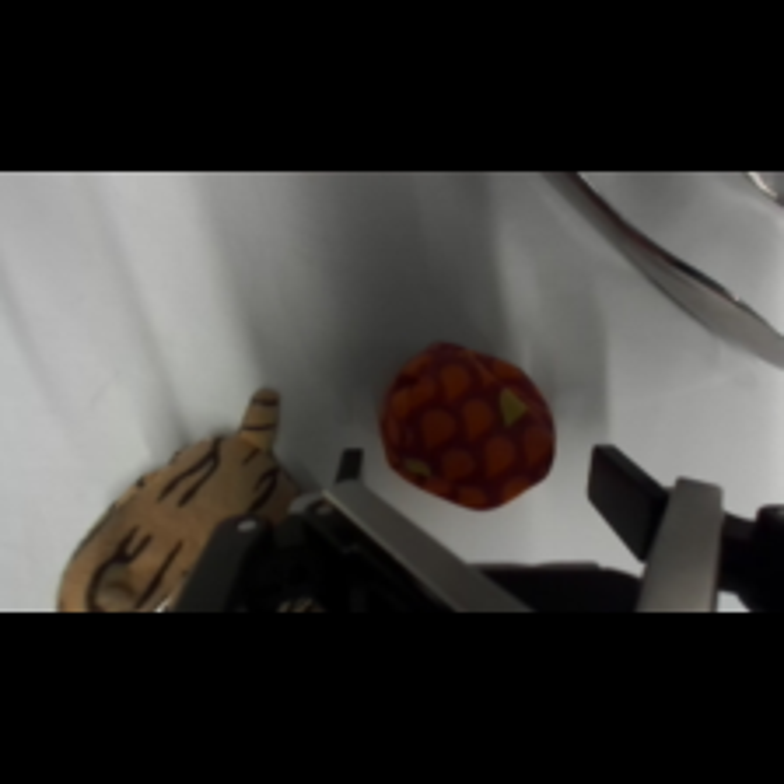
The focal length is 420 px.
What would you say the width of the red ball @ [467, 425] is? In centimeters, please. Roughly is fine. 6 centimeters.
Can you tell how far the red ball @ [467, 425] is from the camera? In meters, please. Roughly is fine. 0.15 meters.
